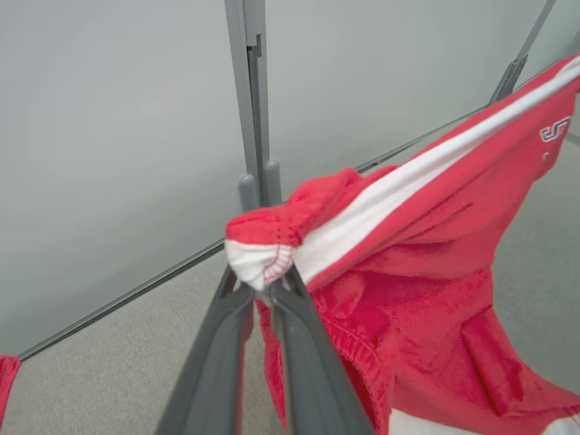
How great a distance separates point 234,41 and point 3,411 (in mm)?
517

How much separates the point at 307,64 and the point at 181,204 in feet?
1.116

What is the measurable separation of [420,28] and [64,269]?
0.819 metres

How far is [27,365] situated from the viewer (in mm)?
304

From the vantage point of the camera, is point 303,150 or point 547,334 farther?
point 303,150

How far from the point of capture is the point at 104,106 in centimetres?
35.4

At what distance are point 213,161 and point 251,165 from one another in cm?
9.2

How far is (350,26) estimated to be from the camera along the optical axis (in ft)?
1.678

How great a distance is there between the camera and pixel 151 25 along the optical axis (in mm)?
329

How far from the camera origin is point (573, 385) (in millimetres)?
297

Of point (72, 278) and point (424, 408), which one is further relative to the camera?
point (72, 278)

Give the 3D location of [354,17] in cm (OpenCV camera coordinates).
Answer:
(11.0, -34.2, 50.3)

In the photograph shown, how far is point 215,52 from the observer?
15.79 inches

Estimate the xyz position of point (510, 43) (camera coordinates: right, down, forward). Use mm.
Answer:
(598, -471, 811)

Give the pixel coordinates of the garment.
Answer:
(425, 254)

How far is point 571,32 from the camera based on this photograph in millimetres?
926

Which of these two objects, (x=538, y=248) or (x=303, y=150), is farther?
(x=303, y=150)

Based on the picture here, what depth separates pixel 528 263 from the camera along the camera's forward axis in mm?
392
